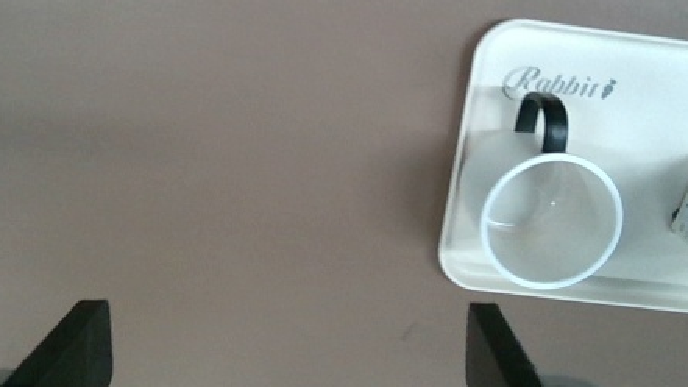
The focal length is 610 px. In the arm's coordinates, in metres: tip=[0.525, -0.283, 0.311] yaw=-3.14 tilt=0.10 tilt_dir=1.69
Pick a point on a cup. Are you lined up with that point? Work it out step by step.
Cup: pixel (551, 213)
Spot straight below the gripper: (308, 112)
Error right in the picture ≈ 0.194 m
Error up in the picture ≈ -0.085 m
Picture right, in the arm's axes = (cos(yaw), sin(yaw)) = (cos(-3.14), sin(-3.14)) = (-1.000, -0.002)
Picture up, in the arm's axes = (-sin(yaw), cos(yaw)) = (0.002, -1.000)
Move = error right × picture right + error up × picture up = 0.194 × (-1.000, -0.002) + (-0.085) × (0.002, -1.000) = (-0.194, 0.085) m
Target = tip + move = (0.525, -0.283) + (-0.194, 0.085) = (0.331, -0.198) m
Distance to move = √((-0.194)² + 0.085²) = 0.212 m
Lined up (within 0.02 m)? 0.212 ≥ 0.02, so no
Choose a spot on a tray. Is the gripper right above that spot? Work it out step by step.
Tray: pixel (652, 103)
Spot straight below the gripper: (308, 112)
Error right in the picture ≈ 0.270 m
Error up in the picture ≈ 0.003 m
Picture right, in the arm's axes = (cos(yaw), sin(yaw)) = (cos(-3.14), sin(-3.14)) = (-1.000, -0.002)
Picture up, in the arm's axes = (-sin(yaw), cos(yaw)) = (0.002, -1.000)
Move = error right × picture right + error up × picture up = 0.270 × (-1.000, -0.002) + 0.003 × (0.002, -1.000) = (-0.270, -0.004) m
Target = tip + move = (0.525, -0.283) + (-0.270, -0.004) = (0.255, -0.287) m
Distance to move = √((-0.270)² + (-0.004)²) = 0.270 m
Lined up (within 0.02 m)? 0.270 ≥ 0.02, so no
